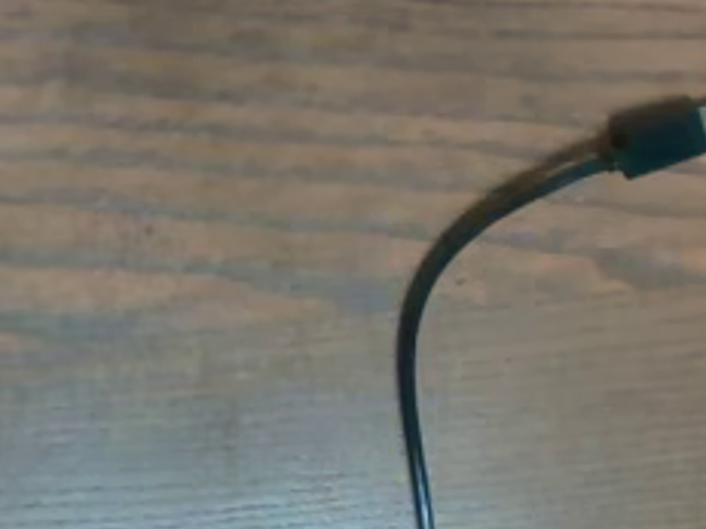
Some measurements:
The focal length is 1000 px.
Checking: how far is the spot at pixel (490, 154) from my camera right now?
Answer: It's roughly 29.4 centimeters from the lens.
Not the pixel distance, the real one: how far is the spot at pixel (187, 506) from the spot at pixel (120, 65)?
Answer: Straight line: 12.3 centimeters.
Find the distance between the spot at pixel (120, 65) and the camera.
Answer: That's 28.0 centimeters.
